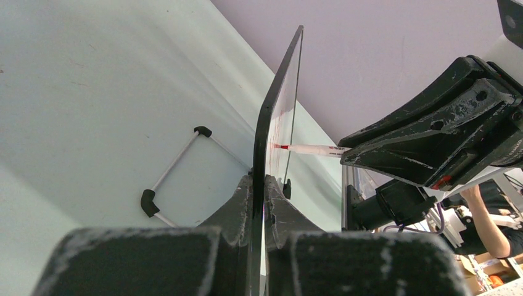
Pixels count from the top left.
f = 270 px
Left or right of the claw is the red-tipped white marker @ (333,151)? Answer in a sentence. In this image, the red-tipped white marker @ (333,151) sits on the gripper's right.
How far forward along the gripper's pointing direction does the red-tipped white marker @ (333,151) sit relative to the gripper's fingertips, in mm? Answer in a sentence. In the pointing direction, the distance still to close between the jaws and the red-tipped white marker @ (333,151) is 72 mm.
